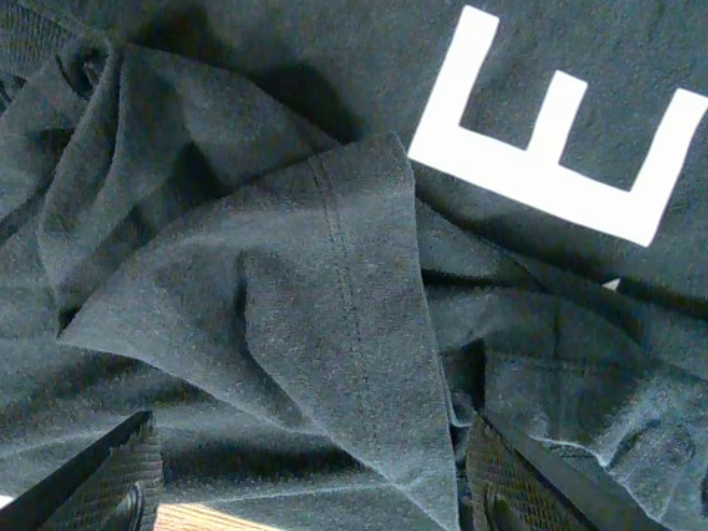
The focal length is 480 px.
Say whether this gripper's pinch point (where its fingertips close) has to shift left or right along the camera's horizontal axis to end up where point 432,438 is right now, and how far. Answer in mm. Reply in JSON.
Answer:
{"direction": "right", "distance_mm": 30}

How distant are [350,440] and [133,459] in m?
0.068

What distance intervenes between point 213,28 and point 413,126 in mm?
67

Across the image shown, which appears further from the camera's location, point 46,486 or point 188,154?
point 188,154

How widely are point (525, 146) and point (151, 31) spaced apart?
12.0 centimetres

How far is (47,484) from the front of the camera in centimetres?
6.2

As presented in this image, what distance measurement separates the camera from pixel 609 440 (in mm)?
137

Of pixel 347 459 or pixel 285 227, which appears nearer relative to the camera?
pixel 285 227

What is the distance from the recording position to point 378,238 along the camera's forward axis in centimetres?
12.7

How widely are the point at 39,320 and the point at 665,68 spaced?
0.667 ft

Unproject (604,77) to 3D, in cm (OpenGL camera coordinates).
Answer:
(7.6, 5.8, -15.2)

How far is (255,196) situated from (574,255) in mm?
107

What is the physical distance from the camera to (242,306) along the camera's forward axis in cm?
13.1

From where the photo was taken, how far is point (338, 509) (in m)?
0.167

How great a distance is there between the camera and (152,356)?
126mm

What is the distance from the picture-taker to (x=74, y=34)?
12.9 centimetres

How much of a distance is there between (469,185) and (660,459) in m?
0.098

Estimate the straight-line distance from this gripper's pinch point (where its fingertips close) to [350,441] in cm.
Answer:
4.3

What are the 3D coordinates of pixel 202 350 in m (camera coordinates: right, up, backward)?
(-0.041, -0.023, -0.126)

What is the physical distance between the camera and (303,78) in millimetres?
145

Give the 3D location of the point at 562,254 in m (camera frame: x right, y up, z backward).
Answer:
(0.068, 0.004, -0.163)

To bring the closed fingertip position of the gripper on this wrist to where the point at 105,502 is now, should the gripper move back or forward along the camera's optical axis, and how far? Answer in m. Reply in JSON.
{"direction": "back", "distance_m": 0.025}

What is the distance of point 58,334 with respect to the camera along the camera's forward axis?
131 mm

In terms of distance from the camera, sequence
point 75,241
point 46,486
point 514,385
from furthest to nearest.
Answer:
point 514,385 → point 75,241 → point 46,486

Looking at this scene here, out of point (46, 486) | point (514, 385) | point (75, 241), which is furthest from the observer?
point (514, 385)

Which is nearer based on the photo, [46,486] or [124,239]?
[46,486]

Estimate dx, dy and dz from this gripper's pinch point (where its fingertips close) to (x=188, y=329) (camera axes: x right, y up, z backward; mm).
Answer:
(-36, 17, -29)
